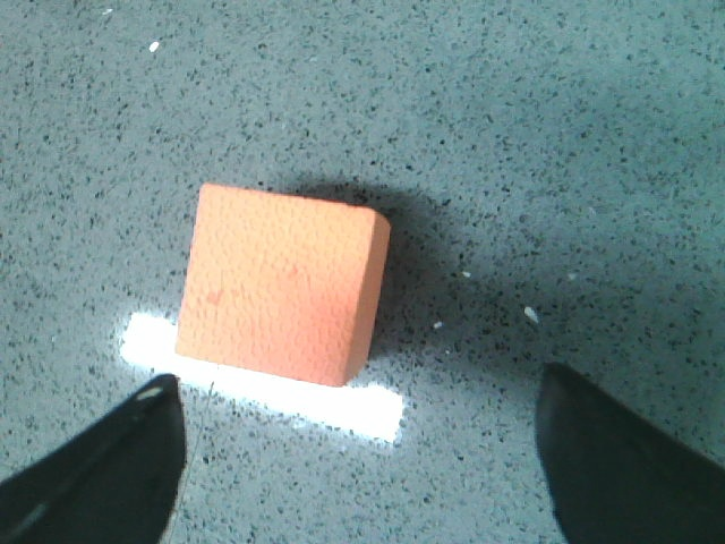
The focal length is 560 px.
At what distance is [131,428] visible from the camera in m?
0.093

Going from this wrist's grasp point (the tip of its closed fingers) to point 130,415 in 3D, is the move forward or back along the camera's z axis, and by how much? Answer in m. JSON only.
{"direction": "back", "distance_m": 0.022}

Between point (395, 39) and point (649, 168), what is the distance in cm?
11.8

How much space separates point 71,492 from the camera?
0.075m

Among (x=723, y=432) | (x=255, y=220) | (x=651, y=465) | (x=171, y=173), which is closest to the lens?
(x=651, y=465)

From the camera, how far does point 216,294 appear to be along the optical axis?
0.606ft

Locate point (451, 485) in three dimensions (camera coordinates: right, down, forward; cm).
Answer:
(3.8, 9.4, 23.2)

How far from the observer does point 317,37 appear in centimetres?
24.9

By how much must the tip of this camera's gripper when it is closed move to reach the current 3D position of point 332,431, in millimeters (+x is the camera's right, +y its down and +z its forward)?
(-14, 42, 123)

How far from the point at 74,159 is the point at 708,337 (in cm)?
28.3

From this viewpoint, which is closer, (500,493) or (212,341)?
(212,341)

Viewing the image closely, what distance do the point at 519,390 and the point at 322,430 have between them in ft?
0.277

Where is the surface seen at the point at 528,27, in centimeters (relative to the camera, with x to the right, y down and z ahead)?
(7.1, -9.7, 23.6)

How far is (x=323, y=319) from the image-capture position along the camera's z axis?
0.588 feet

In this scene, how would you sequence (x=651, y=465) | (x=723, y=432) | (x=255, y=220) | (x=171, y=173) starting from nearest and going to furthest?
1. (x=651, y=465)
2. (x=255, y=220)
3. (x=723, y=432)
4. (x=171, y=173)

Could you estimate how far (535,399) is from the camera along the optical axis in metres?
0.229

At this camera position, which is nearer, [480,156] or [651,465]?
[651,465]

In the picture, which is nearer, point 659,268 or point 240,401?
point 659,268

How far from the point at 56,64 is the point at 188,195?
0.300 feet

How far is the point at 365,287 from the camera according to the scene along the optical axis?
0.617 feet

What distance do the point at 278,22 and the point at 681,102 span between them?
0.567 feet

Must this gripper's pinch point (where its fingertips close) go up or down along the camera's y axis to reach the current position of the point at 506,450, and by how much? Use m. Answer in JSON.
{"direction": "down", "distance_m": 0.046}

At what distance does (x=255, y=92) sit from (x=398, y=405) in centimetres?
15.1

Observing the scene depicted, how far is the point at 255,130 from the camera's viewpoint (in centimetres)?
25.1

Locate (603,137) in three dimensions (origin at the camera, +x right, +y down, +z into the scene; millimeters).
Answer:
(100, -49, 229)

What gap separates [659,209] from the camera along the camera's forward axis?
22.5 cm

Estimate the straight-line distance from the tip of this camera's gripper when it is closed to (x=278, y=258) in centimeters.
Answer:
7.9
